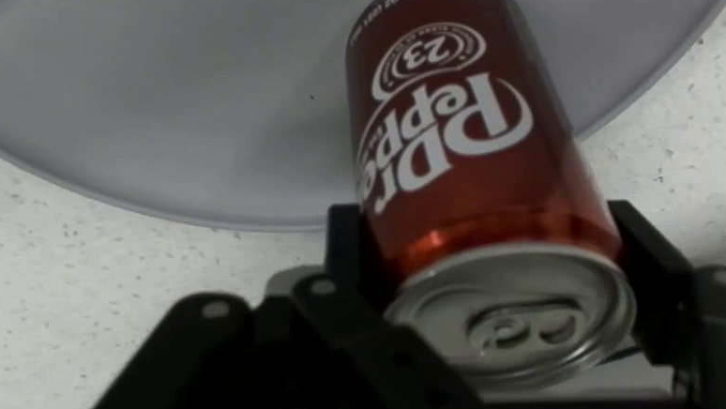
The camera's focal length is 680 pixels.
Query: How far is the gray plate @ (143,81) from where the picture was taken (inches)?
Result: 8.6 in
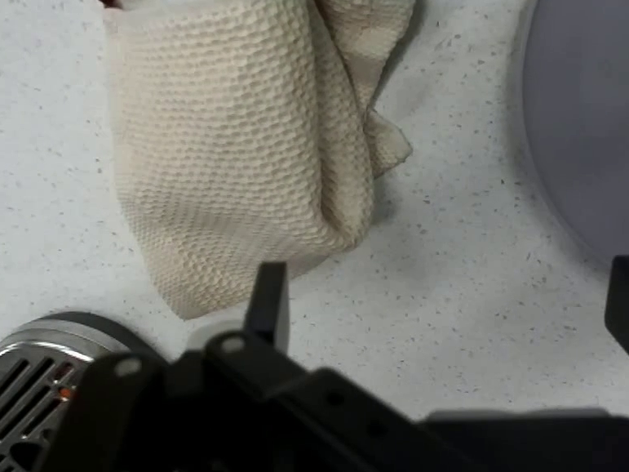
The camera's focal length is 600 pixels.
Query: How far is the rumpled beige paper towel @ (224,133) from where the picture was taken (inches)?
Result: 10.0 in
